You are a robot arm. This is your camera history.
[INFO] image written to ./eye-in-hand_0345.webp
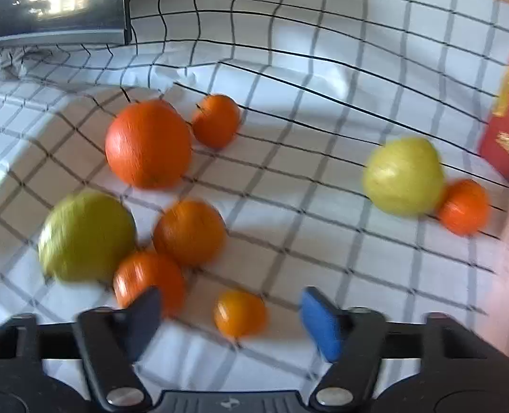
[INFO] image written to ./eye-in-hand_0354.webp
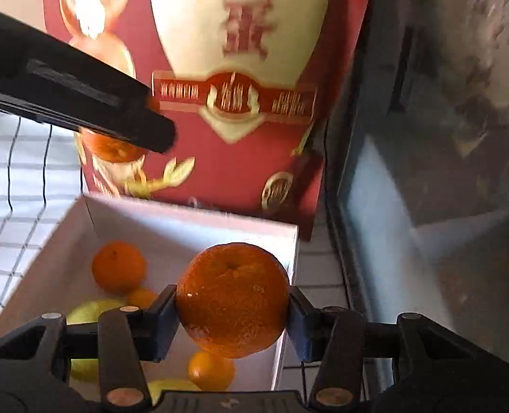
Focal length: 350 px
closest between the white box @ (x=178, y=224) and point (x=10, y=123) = white box @ (x=178, y=224)
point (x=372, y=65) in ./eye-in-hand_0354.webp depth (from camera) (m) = 0.269
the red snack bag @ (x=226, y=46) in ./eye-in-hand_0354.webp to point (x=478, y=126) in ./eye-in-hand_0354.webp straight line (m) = 0.181
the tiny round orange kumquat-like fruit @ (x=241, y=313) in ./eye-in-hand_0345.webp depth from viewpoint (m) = 0.188
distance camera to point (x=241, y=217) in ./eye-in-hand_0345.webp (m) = 0.269
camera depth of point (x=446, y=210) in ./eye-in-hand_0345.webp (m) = 0.244
